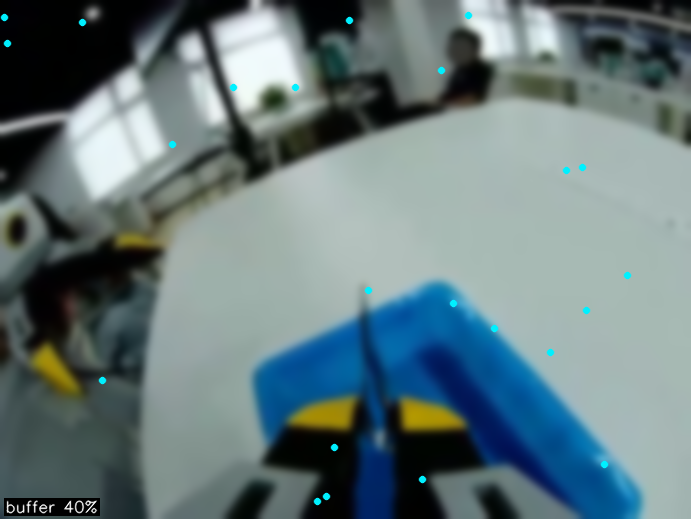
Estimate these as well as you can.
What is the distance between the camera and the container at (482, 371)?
around 13.6 cm

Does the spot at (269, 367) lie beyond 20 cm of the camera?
no

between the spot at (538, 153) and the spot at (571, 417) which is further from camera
the spot at (538, 153)

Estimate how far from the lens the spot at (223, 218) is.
around 52.3 cm

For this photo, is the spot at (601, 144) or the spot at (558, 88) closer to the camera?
the spot at (601, 144)

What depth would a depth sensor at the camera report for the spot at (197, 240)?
around 48.2 cm

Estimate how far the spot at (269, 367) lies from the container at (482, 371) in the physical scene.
around 11.8 cm

